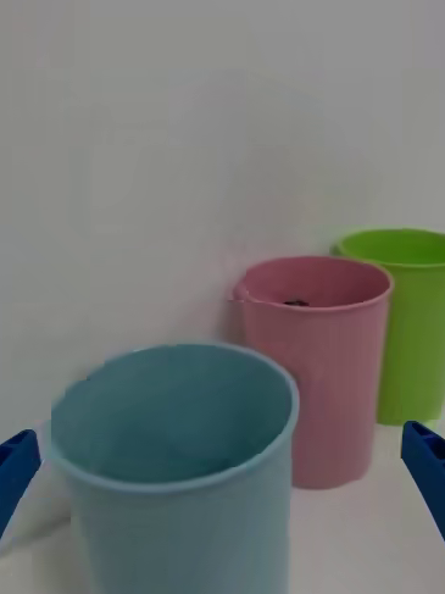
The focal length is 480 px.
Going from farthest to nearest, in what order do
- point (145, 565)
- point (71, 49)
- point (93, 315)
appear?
1. point (93, 315)
2. point (71, 49)
3. point (145, 565)

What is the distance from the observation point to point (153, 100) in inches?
17.46

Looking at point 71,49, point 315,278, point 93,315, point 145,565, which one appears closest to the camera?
point 145,565

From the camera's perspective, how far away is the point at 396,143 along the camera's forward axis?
0.672 meters

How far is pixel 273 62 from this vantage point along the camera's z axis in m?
0.513

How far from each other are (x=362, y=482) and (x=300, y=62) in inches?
18.77

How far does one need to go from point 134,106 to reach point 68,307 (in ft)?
0.636

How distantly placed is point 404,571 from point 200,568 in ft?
0.837

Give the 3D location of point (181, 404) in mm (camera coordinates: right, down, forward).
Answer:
(-35, 91, 405)

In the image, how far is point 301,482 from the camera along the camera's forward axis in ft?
1.742

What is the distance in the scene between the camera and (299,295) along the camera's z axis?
599mm

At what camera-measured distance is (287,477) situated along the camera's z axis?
0.991 ft

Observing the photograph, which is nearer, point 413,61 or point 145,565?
point 145,565

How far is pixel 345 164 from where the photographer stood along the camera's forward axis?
622mm

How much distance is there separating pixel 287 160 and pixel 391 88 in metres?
0.206

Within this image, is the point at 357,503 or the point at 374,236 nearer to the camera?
the point at 357,503

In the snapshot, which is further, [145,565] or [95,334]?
[95,334]

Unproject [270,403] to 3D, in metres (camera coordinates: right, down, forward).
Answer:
(0.035, 0.079, 0.354)

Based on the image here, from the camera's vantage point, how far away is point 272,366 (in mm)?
350

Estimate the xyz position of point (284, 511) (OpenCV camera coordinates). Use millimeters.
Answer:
(41, 143, 315)

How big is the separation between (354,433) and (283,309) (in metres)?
0.172

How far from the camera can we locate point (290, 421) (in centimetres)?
28.9

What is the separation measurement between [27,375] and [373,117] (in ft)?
1.719
